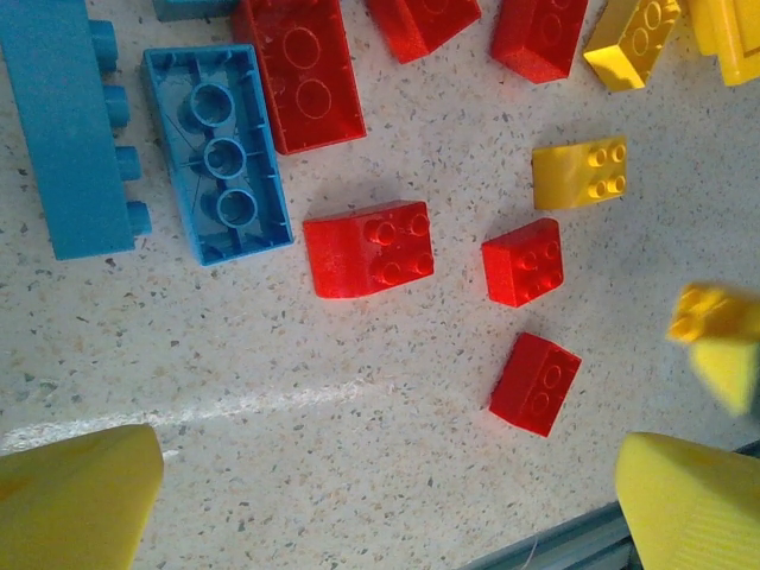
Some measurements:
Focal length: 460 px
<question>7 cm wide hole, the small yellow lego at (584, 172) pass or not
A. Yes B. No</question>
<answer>A.</answer>
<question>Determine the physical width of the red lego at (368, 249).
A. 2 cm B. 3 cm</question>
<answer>B.</answer>
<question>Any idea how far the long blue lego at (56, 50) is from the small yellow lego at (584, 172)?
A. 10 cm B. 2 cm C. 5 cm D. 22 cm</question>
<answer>D.</answer>
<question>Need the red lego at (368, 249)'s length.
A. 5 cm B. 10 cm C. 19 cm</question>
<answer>A.</answer>
